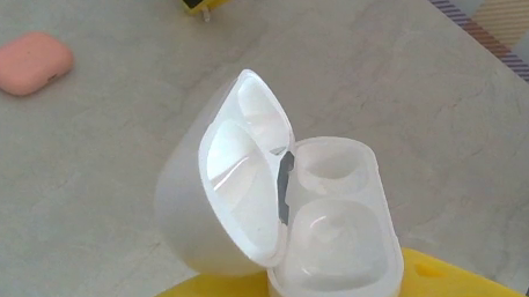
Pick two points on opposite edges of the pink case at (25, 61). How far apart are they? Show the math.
Real span ~ 4.5 cm
Edge pixels: (15, 40), (40, 89)
Span in pixels = sqrt((40 - 15)**2 + (89 - 40)**2) = 55 px
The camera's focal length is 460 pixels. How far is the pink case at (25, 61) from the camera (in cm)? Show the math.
Distance = focal length * real span / span in pixels = 460 * 4.5 / 55 = 37.6 cm
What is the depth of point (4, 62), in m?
0.342
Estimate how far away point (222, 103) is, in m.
0.080
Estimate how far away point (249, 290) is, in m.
0.070
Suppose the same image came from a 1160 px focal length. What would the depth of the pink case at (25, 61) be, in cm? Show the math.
Distance = focal length * real span / span in pixels = 1160 * 4.5 / 55 = 94.9 cm
